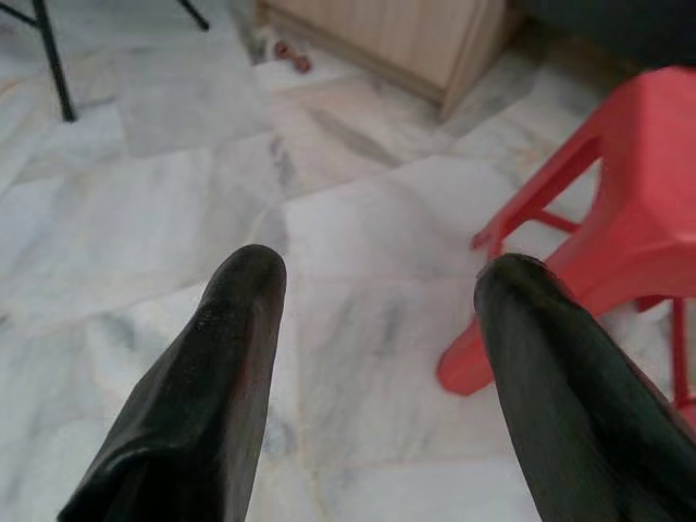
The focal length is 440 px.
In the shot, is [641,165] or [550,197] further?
[550,197]

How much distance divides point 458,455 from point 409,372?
14.7 cm

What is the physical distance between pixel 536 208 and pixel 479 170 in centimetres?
29.6

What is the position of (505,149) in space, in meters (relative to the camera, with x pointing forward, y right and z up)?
(1.035, 0.361, 0.262)

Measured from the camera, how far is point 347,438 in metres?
0.685

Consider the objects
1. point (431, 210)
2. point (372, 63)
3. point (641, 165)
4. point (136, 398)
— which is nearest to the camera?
point (136, 398)

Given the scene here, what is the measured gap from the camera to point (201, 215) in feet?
2.826

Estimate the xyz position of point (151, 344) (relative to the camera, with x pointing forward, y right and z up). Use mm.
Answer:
(732, -329, -137)

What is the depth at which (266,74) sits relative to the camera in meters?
1.074

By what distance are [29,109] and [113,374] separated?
0.637 metres

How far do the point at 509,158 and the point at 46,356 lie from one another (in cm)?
98.9

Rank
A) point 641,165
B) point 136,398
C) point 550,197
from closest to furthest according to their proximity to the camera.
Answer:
point 136,398, point 641,165, point 550,197

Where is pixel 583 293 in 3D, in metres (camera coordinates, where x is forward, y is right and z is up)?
(0.449, 0.236, -0.032)

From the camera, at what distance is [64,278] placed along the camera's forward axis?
2.546 ft

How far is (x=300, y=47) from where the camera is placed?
114.2 centimetres

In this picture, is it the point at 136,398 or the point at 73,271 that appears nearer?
the point at 136,398

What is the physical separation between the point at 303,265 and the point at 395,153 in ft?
1.141

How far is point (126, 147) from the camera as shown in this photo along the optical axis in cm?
91.9

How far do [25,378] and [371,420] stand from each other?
53.9 cm

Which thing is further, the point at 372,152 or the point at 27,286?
the point at 372,152

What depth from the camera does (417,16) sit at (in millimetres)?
898

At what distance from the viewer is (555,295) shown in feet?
0.259

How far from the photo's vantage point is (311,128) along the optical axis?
999 mm
